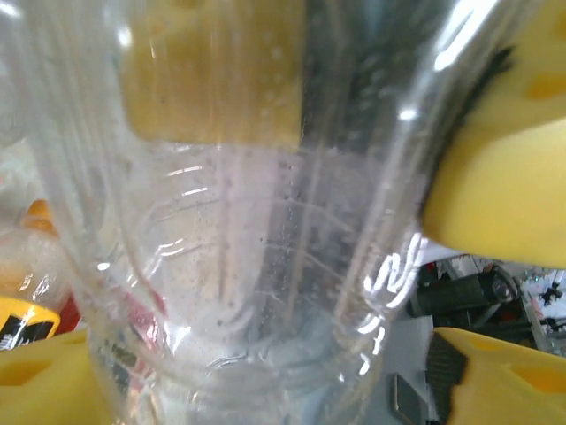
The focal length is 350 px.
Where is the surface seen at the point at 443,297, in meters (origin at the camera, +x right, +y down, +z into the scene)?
(0.400, 0.198, 0.831)

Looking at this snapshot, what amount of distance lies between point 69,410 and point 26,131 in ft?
1.022

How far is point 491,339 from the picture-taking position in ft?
0.270

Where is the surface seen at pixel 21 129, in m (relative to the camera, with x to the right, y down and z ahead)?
(-0.223, -0.075, 0.300)

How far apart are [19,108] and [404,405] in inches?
28.79

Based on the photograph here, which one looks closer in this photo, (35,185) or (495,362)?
(495,362)

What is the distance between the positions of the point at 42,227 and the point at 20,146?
0.092 metres

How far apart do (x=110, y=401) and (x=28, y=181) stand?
10.71 inches

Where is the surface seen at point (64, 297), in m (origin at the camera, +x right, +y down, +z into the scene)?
(-0.150, 0.057, 0.243)

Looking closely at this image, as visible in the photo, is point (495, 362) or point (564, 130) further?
point (495, 362)

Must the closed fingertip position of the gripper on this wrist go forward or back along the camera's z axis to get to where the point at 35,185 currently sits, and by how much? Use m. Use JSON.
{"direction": "forward", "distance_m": 0.200}

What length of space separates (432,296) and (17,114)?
0.872 m

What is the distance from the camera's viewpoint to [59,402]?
7.0 centimetres

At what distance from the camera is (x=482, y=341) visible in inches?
3.16

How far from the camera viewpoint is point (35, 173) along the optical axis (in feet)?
0.972

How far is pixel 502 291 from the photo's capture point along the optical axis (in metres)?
0.739

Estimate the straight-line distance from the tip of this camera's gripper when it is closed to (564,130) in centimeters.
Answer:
7.7

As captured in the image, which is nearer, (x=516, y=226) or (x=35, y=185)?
(x=516, y=226)

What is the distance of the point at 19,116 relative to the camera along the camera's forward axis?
0.302 meters

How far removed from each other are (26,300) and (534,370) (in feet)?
0.811

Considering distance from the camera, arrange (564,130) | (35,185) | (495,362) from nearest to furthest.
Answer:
1. (564,130)
2. (495,362)
3. (35,185)

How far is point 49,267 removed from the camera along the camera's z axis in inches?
9.78

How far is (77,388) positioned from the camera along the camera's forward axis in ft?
0.248

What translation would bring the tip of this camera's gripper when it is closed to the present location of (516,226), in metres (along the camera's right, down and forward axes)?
(0.031, -0.033, -0.049)

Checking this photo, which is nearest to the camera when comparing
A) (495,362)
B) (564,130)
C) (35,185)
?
(564,130)

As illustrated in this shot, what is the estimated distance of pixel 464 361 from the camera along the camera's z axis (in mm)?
81
